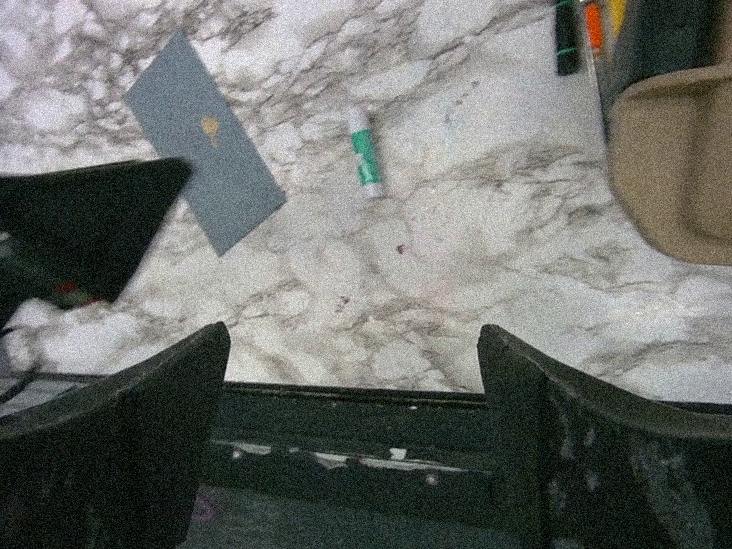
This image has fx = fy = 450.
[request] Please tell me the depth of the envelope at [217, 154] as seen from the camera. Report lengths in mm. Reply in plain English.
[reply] Estimated at 482 mm.
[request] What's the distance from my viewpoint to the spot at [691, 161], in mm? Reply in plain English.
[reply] The spot at [691, 161] sits about 171 mm away.
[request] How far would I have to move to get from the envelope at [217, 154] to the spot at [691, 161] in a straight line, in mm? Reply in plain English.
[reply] It comes to 433 mm.
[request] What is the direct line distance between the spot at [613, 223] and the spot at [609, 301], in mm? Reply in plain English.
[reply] Just about 63 mm.
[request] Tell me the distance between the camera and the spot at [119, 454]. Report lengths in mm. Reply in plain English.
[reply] 86 mm.
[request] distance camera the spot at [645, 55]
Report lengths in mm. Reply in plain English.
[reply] That's 168 mm.
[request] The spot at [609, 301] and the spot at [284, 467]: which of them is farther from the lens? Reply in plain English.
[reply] The spot at [284, 467] is further.
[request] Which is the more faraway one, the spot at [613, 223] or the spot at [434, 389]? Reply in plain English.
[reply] The farther one is the spot at [434, 389].
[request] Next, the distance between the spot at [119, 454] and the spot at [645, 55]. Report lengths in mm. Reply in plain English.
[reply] approx 211 mm
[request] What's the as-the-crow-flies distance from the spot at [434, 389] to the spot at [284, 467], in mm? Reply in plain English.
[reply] Estimated: 212 mm.
